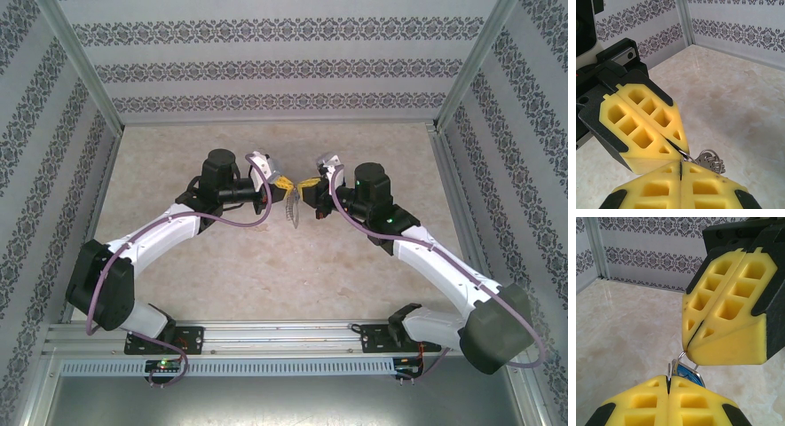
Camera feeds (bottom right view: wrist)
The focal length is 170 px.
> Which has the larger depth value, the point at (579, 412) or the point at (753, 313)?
the point at (579, 412)
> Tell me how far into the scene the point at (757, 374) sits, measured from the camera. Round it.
approximately 39cm
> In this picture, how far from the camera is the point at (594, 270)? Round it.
approximately 71cm
